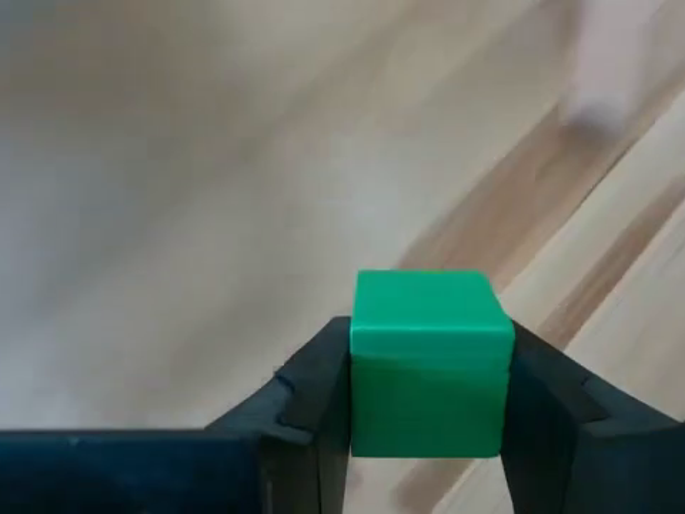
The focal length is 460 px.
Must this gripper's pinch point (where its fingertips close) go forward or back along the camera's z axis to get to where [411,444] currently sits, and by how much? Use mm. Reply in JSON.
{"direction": "back", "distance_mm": 22}

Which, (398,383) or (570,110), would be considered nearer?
(398,383)

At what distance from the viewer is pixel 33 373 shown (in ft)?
0.483

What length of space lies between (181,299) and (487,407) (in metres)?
0.111

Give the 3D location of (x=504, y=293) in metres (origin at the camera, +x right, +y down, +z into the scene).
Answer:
(0.071, 0.016, 0.198)

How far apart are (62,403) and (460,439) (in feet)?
0.416

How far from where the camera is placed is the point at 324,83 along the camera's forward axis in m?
0.174

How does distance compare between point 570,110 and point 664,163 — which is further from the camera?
point 664,163

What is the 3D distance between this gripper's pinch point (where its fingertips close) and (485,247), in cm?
10.0

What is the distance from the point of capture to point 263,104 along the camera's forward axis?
168 mm

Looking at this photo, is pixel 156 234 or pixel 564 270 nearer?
pixel 156 234

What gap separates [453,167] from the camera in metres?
0.190

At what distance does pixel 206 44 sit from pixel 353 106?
5.5cm

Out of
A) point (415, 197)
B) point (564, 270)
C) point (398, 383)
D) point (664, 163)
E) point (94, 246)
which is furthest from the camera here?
point (664, 163)

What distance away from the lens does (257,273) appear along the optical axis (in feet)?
0.548

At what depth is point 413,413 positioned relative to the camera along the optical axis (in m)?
0.085

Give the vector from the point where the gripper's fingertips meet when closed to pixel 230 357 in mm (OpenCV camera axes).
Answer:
(-57, 15, 56)

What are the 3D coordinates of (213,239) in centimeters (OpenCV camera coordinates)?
(-4.4, -0.6, 16.3)

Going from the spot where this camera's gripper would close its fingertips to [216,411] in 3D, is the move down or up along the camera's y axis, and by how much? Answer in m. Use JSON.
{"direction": "down", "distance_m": 0.033}

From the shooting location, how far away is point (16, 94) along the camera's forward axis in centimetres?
14.5

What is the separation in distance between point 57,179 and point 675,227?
27.7 cm

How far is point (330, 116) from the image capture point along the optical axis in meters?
0.175

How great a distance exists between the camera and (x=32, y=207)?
0.483ft

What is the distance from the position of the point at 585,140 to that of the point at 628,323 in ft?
0.307

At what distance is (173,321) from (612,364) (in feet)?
0.661

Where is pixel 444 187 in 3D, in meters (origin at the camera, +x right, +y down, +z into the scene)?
(0.042, -0.029, 0.189)

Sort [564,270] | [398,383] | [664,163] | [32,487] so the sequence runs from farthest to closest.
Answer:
[664,163] > [564,270] > [398,383] > [32,487]
